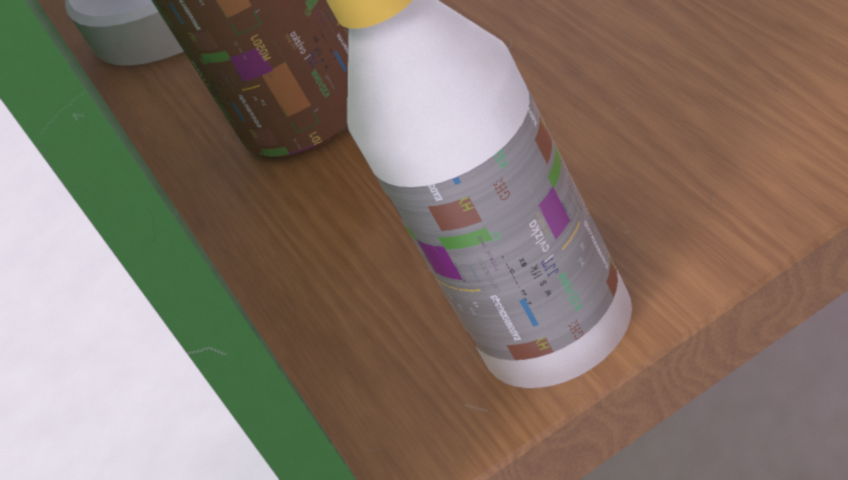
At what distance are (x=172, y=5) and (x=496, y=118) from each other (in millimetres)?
246

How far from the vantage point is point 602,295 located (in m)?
0.608

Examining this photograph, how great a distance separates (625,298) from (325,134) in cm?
21.5

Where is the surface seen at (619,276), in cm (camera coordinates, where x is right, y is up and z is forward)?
(7.1, -1.3, 62.7)

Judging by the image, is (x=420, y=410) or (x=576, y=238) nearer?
(x=576, y=238)

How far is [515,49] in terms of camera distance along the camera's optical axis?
0.791m

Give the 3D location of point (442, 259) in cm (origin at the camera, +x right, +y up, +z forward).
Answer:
(0.6, -0.7, 58.7)

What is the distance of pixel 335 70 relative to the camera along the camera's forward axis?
78.0cm

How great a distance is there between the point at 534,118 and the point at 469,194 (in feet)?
0.115

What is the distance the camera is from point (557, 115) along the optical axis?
738 mm

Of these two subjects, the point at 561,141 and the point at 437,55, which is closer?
the point at 437,55

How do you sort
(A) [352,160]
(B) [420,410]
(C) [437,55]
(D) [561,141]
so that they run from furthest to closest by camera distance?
(A) [352,160] → (D) [561,141] → (B) [420,410] → (C) [437,55]

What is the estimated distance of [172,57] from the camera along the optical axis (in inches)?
36.45

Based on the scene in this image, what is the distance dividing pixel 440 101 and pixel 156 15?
1.297 ft

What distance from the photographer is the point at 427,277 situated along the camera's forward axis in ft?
2.278

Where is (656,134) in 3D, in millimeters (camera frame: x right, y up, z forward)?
(94, 43, 699)

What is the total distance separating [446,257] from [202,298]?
0.106 metres

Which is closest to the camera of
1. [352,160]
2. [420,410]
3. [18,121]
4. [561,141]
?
[18,121]

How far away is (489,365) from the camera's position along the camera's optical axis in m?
0.629

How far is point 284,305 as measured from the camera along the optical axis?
0.722m

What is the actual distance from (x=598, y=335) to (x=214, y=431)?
1102mm

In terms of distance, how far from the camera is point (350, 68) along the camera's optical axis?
56.0 cm
